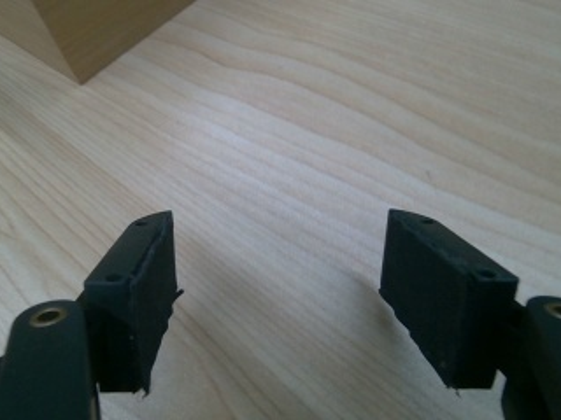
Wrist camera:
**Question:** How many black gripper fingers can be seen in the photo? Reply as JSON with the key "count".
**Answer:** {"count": 2}

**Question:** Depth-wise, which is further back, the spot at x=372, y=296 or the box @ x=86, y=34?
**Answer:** box @ x=86, y=34

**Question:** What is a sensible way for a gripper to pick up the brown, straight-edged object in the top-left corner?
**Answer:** Grip opposite sides gently

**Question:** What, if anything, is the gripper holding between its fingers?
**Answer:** The gripper is not holding anything.

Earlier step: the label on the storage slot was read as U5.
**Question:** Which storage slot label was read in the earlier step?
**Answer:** Slot U5

